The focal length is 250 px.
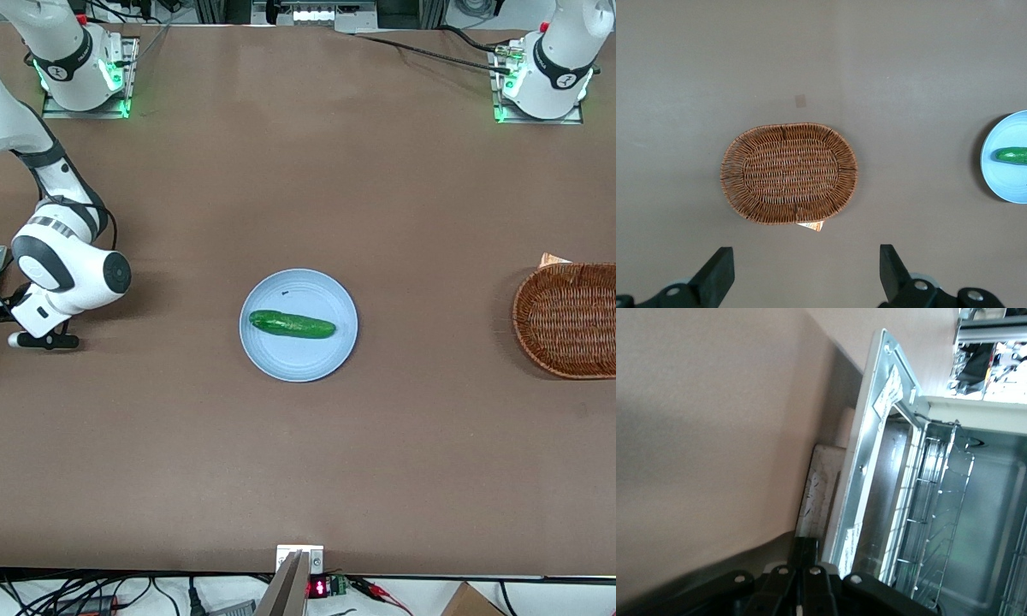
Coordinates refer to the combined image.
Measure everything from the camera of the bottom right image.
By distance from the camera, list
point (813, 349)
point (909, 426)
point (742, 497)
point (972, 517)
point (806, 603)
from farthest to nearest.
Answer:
point (972, 517) > point (909, 426) > point (813, 349) > point (742, 497) > point (806, 603)

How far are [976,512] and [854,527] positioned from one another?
13.10 inches

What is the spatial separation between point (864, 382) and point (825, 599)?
0.119 meters

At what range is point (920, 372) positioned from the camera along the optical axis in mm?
391

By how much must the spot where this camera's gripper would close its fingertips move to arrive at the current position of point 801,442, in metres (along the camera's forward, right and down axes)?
(0.005, -0.005, -0.066)

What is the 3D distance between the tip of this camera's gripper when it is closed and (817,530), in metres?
0.013

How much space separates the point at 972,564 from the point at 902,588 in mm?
130

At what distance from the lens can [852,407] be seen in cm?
21.1

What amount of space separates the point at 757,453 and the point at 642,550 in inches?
2.44

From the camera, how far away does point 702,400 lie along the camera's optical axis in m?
0.098

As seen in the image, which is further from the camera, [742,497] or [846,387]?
[846,387]

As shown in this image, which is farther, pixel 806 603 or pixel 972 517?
pixel 972 517

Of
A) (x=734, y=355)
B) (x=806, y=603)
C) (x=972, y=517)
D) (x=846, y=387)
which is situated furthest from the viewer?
(x=972, y=517)

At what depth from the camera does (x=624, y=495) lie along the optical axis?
0.081m

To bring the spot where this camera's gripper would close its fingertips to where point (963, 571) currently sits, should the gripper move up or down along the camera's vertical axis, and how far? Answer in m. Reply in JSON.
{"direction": "down", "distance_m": 0.130}

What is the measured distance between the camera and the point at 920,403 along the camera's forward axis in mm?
242

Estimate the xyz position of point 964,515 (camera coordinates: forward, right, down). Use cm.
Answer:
(41.3, 23.7, 8.9)

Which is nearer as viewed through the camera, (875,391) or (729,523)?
(729,523)

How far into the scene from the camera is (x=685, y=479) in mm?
98

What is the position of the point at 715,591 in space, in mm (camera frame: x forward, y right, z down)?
(93, -41, 49)

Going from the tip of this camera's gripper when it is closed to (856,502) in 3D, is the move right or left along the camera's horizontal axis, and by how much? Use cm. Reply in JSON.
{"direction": "right", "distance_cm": 3.1}

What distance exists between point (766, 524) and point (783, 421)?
61 millimetres

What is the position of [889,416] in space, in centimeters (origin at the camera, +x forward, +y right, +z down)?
(21.5, 5.7, -4.0)

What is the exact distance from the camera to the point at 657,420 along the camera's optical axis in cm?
8.5

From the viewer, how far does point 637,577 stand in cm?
9.0

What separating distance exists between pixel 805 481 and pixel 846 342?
10.7 centimetres

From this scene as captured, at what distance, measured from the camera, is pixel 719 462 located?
0.110m
